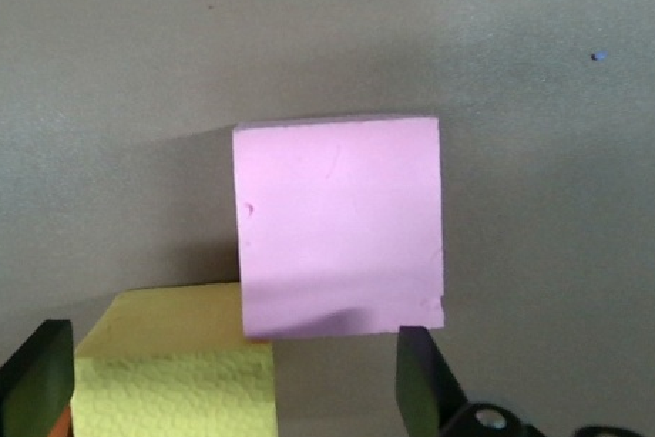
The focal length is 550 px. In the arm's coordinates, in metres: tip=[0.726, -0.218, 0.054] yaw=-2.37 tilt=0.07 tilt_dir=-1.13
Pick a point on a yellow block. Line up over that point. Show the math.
Yellow block: at (178, 387)
Going straight down, the gripper lands at: (236, 354)
Offset right in the picture ~ -0.016 m
Offset up in the picture ~ -0.008 m
Picture right, in the arm's axes = (cos(yaw), sin(yaw)) = (cos(-2.37), sin(-2.37)) = (-0.717, -0.697)
Picture up, in the arm's axes = (-sin(yaw), cos(yaw)) = (0.697, -0.717)
Move = offset right * picture right + offset up * picture up = -0.016 * (-0.717, -0.697) + (-0.008) * (0.697, -0.717) = (0.006, 0.017) m
Target = tip + move = (0.726, -0.218) + (0.006, 0.017) = (0.732, -0.201) m
Length of the move = sqrt(0.006**2 + 0.017**2) = 0.018 m
Lined up to begin with (within 0.02 m)? 0.018 < 0.02, so yes
